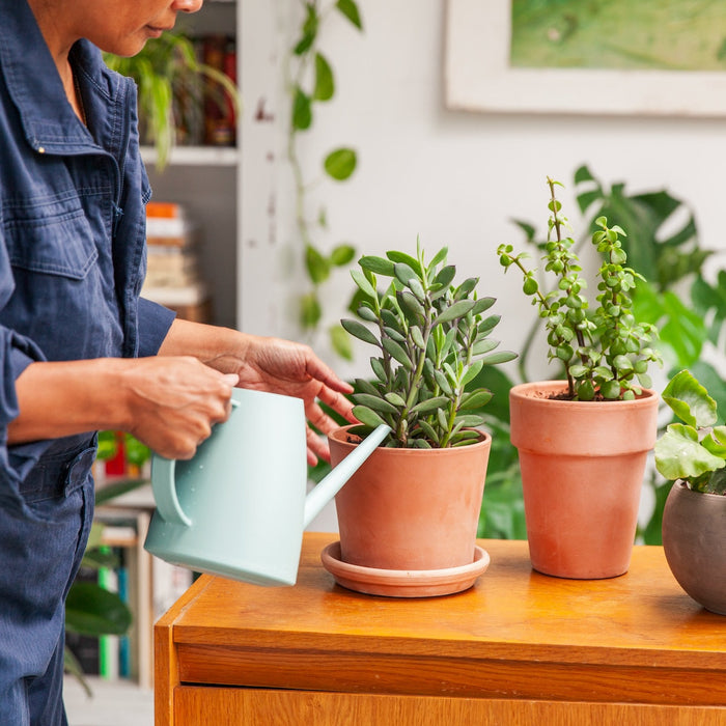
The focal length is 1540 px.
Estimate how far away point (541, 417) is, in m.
1.615
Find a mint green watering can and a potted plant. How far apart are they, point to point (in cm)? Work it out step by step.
Mint green watering can: at (246, 494), depth ≈ 144.1 cm
Potted plant: at (585, 409), depth ≈ 159.5 cm
Gap in the image plane ≈ 34.8 cm
Depth gap = 159.5 - 144.1 = 15.4 cm
Total distance = √(gap in the image plane² + depth gap²) = √(34.8² + 15.4²) = 38.1 cm
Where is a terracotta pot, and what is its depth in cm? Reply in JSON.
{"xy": [580, 476], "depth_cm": 161.5}
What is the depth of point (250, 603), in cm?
155.5
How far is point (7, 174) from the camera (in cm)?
152.6
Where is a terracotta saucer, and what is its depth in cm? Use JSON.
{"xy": [403, 577], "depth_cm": 155.6}
